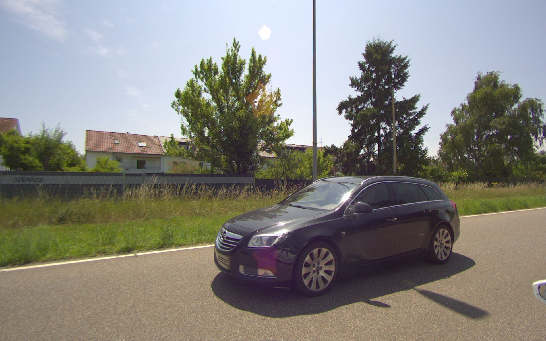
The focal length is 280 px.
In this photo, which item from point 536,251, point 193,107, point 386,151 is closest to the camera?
point 536,251

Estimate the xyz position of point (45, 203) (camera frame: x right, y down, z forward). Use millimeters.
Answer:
(-6842, 874, 8359)

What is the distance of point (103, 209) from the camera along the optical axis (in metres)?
8.97

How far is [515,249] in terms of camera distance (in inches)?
224

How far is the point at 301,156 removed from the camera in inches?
889

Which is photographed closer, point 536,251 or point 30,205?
point 536,251

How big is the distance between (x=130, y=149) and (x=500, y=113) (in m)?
51.0

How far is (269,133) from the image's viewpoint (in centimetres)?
1994

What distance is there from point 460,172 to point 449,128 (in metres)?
6.54

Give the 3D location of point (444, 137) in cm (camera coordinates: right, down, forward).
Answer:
(2337, -458, 3855)

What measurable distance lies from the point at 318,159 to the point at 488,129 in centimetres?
2330

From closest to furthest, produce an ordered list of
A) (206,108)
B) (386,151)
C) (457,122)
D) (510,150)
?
(206,108), (386,151), (510,150), (457,122)

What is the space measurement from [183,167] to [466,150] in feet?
124

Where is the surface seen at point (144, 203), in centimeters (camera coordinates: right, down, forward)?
(-453, 102, 967)

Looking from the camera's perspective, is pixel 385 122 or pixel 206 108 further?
pixel 385 122

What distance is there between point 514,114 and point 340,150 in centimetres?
1843

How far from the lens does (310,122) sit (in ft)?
29.3

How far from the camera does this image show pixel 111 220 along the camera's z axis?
8.75 meters

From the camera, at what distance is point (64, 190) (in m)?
14.5

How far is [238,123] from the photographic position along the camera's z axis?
18112 mm

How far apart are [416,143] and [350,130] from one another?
708 centimetres

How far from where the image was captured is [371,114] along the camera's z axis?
2860cm

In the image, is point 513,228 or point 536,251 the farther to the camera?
point 513,228
